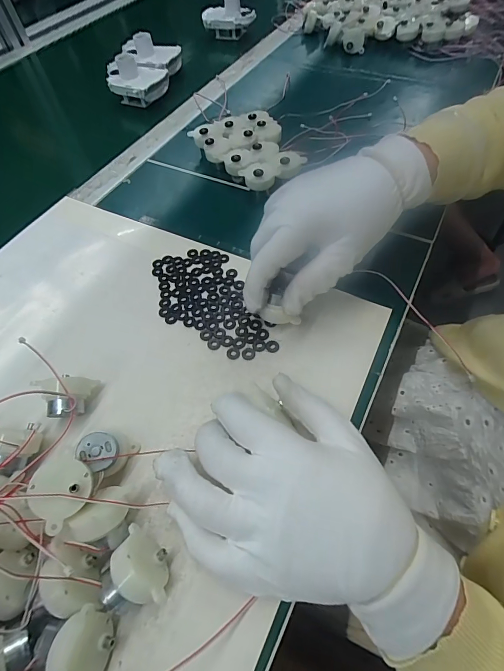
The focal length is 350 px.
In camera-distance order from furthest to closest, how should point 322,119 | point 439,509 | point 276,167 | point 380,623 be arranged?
point 322,119
point 276,167
point 439,509
point 380,623

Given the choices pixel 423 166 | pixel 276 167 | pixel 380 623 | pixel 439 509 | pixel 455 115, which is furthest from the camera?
pixel 276 167

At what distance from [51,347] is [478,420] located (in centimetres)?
33.8

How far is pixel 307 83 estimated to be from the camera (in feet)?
1.720

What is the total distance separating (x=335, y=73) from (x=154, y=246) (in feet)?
1.400

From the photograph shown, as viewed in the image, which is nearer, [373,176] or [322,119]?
[373,176]

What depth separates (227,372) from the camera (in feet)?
0.915

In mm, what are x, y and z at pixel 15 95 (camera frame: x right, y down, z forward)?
(-474, -479, 689)

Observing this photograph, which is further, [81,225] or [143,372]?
[81,225]

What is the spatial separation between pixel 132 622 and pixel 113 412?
126 millimetres

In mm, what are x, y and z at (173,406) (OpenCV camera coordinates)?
(-59, 53, 266)

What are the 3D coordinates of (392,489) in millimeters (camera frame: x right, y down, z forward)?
(78, 85, 199)

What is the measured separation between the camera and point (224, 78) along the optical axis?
53.7cm

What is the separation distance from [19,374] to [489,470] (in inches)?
14.29

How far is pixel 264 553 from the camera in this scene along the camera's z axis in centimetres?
18.7

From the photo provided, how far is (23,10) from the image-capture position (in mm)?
795

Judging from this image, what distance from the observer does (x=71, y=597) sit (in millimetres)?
185

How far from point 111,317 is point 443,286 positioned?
1.068 m

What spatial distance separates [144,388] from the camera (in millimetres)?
274

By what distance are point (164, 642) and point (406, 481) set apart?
239mm

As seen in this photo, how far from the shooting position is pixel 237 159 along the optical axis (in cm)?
37.9

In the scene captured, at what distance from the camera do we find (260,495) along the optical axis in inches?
7.55

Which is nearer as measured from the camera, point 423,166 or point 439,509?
point 423,166
